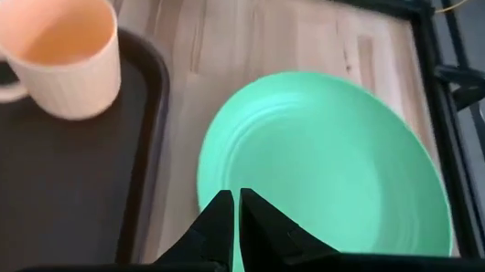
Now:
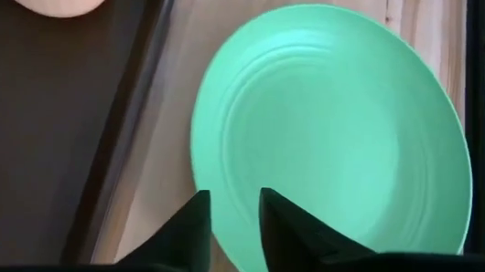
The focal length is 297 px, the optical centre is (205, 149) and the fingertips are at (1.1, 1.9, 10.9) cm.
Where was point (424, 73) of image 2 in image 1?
[389, 116]
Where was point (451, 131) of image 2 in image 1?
[423, 164]
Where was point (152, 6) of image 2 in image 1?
[154, 94]
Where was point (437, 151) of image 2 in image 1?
[414, 182]
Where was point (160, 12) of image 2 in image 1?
[161, 97]
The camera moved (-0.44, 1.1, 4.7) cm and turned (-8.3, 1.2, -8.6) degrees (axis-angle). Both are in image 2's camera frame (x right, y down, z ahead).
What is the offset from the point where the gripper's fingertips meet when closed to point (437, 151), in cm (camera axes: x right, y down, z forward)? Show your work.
Same point in image 1: (414, 182)
Lens distortion: small
Without the rotation = (414, 182) rotated by (8.3, -1.2, 8.6) degrees = (398, 168)
Disparity in x = 398 - 437 = -39 px
Pixels from centre = 398 - 205 = 193 px
Depth = (focal length · move right - pixels from centre · move ahead) / disparity = (297 · (-0.44) - 193 · 4.7) / (-39) = (-130.68 - 907.1) / (-39) = -1037.78 / (-39) = 26.6 cm
Right of the camera ≈ 21.0 cm
Down from the camera ≈ 0.2 cm
From the fingertips = (right, down, depth) - fingertips = (21.0, 0.2, 26.6) - (1.1, 1.9, 10.9) = (19.9, -1.7, 15.7) cm
Is that point where the fingertips would close? no
